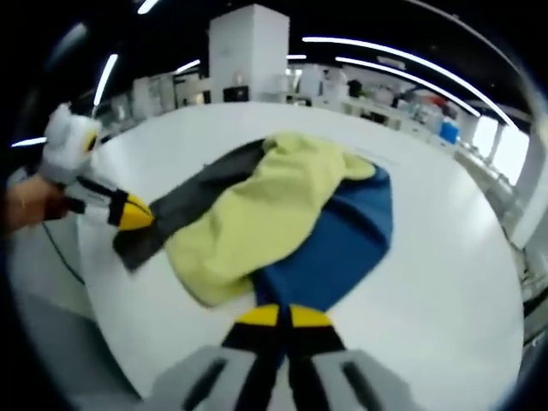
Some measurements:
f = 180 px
The 3D distance between pixel (417, 271) and pixel (418, 293) comes to 1.2 inches.
The camera sees pixel (417, 271) at a depth of 6.1 inches.
Of pixel (380, 82) and pixel (374, 300), the shallower in depth is pixel (374, 300).
Pixel (376, 100) has a depth from the camera of 161.3 inches.
Subtracting the depth of pixel (303, 186) from that of pixel (151, 115) gives 128.9 inches.
The 3D distance between pixel (376, 100) and pixel (151, 115) comes to 265.8 inches.
Pixel (380, 82) and pixel (374, 300) are 261.6 inches apart.
